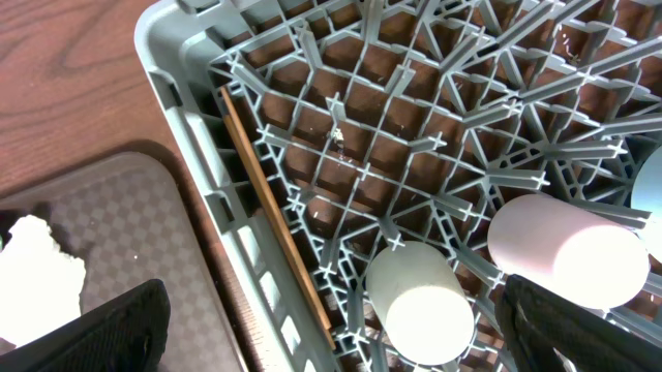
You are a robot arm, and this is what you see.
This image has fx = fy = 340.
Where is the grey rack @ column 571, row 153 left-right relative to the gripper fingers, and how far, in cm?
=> Estimate: 19.8cm right.
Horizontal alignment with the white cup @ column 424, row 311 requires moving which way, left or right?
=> I'd say right.
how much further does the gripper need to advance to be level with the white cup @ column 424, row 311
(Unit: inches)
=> 3.7in forward.
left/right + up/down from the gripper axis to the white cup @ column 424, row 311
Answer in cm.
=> Move 6.3cm right and 9.6cm down.
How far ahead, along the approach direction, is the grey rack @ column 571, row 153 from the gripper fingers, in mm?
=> Roughly 188mm.
